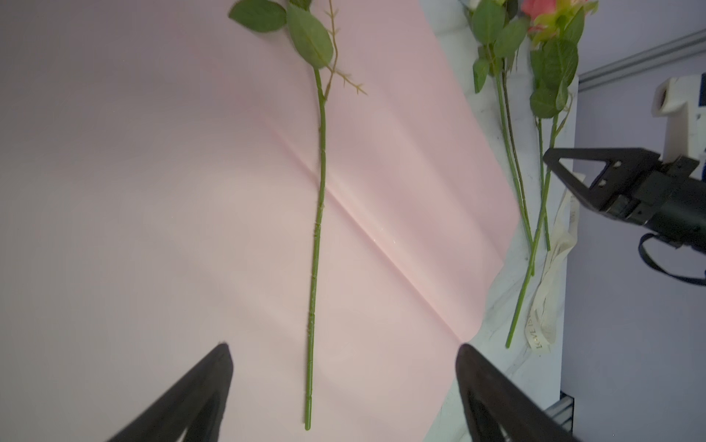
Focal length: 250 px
<question>Am I, at my fingertips, closer than 40 cm to the pink paper sheet @ (x=160, y=157)?</question>
<answer>Yes</answer>
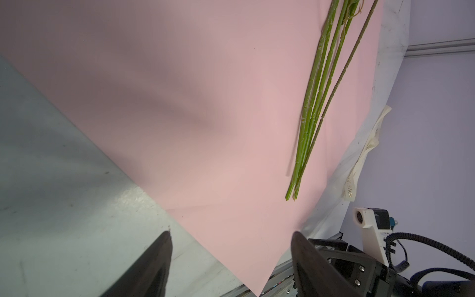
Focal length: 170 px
<question>Am I, at my fingertips, closer than 8 cm to the wrapping paper @ (x=178, y=81)?</question>
<answer>No</answer>
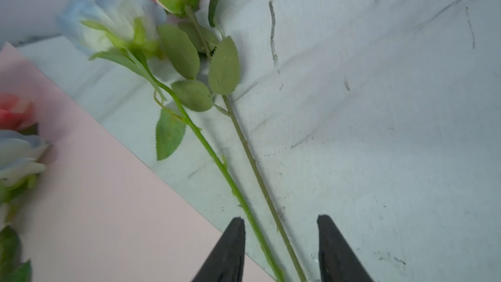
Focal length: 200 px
<question>Am I, at my fingertips, closer than 9 cm to the pink paper sheet @ (x=114, y=235)?</question>
<answer>No</answer>
